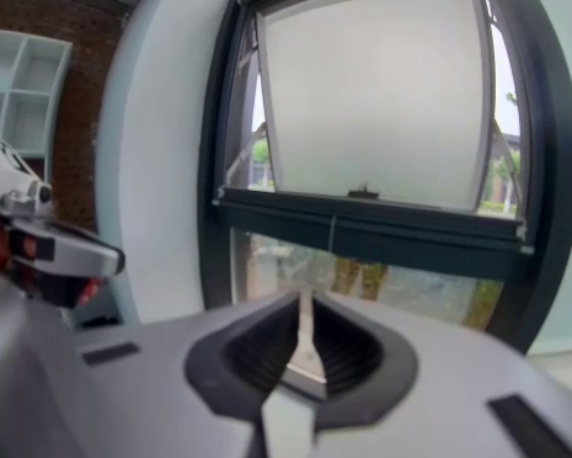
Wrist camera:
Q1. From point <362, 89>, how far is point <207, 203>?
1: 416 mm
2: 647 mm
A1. 2

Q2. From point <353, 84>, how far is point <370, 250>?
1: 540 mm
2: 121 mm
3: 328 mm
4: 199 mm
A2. 1

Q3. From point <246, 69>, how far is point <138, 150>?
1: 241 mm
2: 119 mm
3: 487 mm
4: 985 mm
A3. 3

